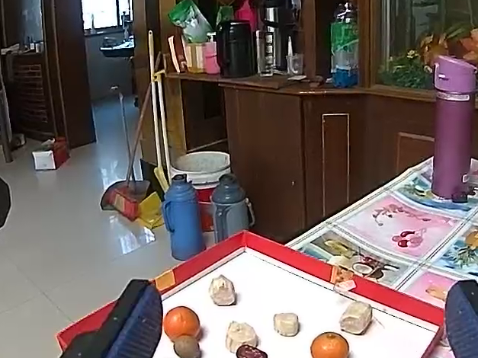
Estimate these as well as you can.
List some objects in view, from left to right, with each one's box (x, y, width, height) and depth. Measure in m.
- blue thermos: [162, 175, 43, 86], 1.843 m
- white bucket: [173, 151, 58, 38], 2.082 m
- beige dried fruit: [209, 275, 27, 31], 0.440 m
- blue thermos: [211, 173, 42, 69], 1.837 m
- beige dried fruit: [226, 321, 32, 32], 0.384 m
- beige dried fruit: [273, 312, 27, 25], 0.406 m
- beige dried fruit: [339, 301, 34, 34], 0.404 m
- purple water bottle: [431, 56, 45, 147], 0.655 m

